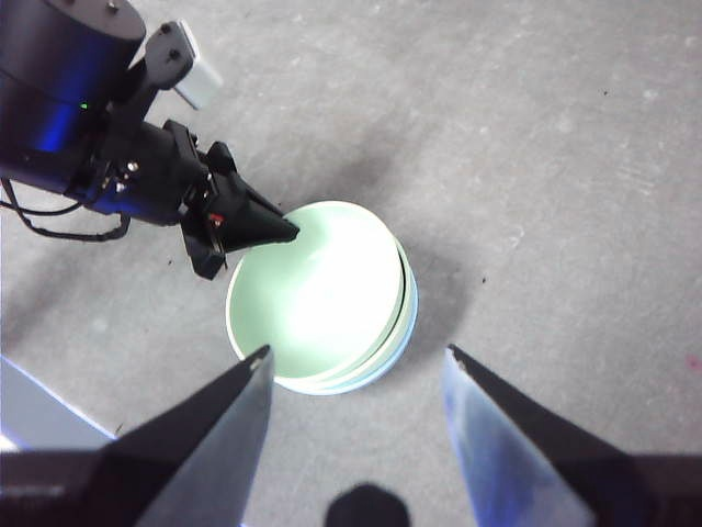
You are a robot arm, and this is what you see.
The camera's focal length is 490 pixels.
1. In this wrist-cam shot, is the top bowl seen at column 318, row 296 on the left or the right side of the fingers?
Left.
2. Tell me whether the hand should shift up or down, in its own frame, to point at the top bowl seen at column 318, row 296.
Down.
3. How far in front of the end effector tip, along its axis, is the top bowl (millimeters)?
Approx. 244 mm.
